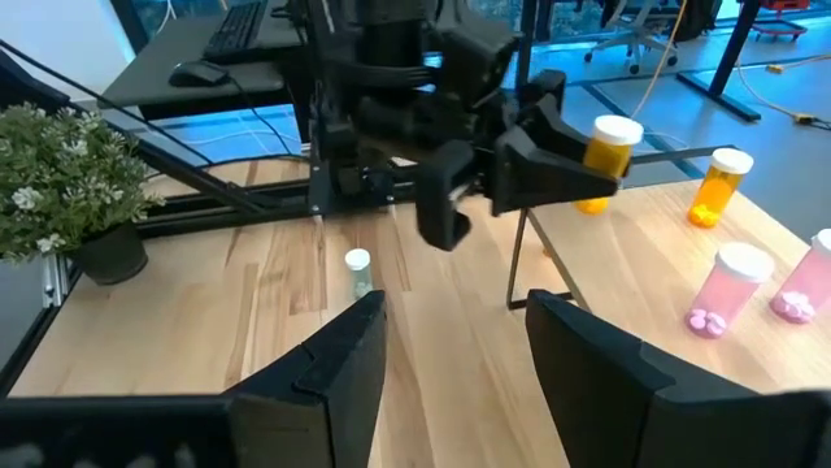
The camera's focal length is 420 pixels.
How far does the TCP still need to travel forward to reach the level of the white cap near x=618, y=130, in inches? 7.7 inches
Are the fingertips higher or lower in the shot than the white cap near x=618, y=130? Lower
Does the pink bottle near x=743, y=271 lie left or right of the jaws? Right
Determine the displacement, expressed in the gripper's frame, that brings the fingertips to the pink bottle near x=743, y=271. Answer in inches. Right 6.7 inches, down 1.8 inches and forward 4.6 inches
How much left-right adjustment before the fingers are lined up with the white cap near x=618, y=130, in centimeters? Right 12.1 centimeters
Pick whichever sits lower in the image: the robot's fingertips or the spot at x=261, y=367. The spot at x=261, y=367
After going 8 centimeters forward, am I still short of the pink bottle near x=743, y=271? Yes
